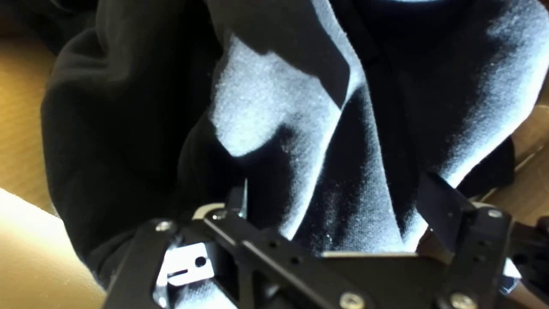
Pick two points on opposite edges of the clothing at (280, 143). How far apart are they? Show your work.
Real size ≈ 23.9 cm
Opposite edges: (43, 143), (500, 143)
Size in the image = 500 − 43 = 457 px
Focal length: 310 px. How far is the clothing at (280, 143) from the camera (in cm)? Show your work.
Depth = focal length × real size / size in the image = 310 × 23.9 / 457 = 16.2 cm
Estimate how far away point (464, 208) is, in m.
0.126
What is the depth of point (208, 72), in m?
0.187
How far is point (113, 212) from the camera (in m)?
0.153
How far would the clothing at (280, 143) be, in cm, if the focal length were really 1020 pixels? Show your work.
Depth = focal length × real size / size in the image = 1020 × 23.9 / 457 = 53.3 cm
